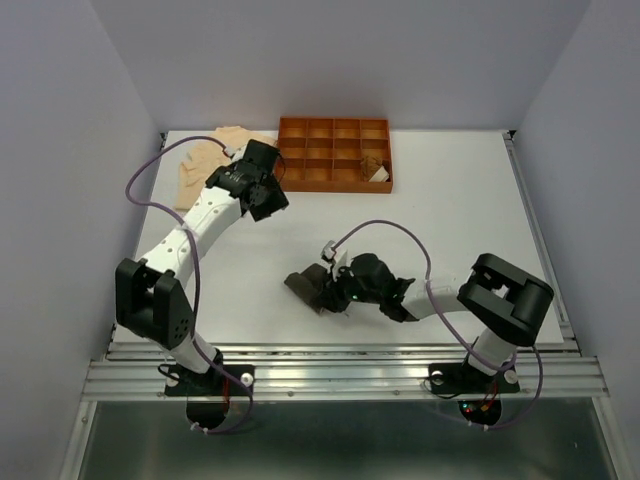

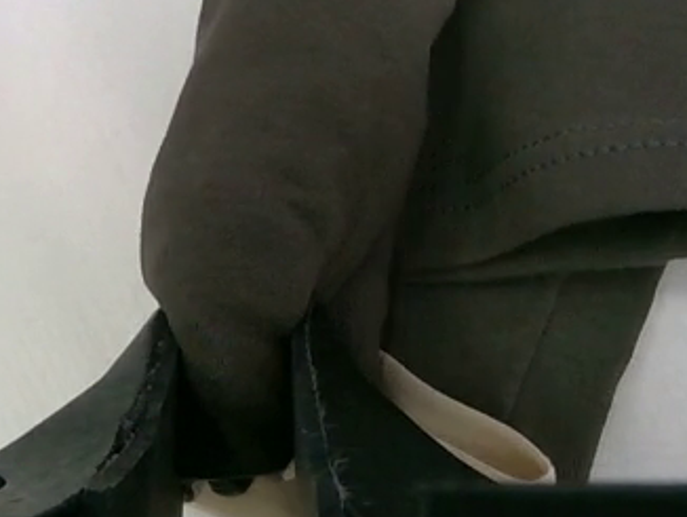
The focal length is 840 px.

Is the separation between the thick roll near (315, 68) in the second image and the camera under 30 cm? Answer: yes
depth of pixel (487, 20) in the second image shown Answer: 15.7 cm
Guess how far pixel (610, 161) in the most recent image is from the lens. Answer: 14.1 cm
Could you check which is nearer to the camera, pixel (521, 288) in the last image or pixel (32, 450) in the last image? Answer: pixel (32, 450) in the last image
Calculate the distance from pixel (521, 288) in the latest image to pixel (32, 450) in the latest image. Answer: 9.9 cm
